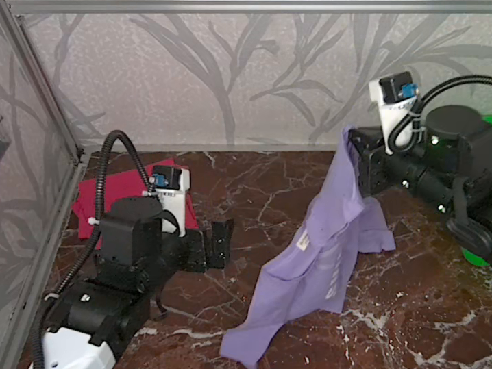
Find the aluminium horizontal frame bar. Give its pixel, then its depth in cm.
(14, 1), 96.1 cm
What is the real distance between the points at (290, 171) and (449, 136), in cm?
71.3
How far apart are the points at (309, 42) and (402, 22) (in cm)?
19.5
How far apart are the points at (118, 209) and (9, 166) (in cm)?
60.0
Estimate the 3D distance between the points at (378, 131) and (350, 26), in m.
0.505
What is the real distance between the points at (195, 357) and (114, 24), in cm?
67.7
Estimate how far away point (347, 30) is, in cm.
104.7
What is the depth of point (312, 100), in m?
1.188
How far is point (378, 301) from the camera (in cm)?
97.6
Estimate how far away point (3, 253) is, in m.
0.998
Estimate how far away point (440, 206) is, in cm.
56.3
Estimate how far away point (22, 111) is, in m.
1.065
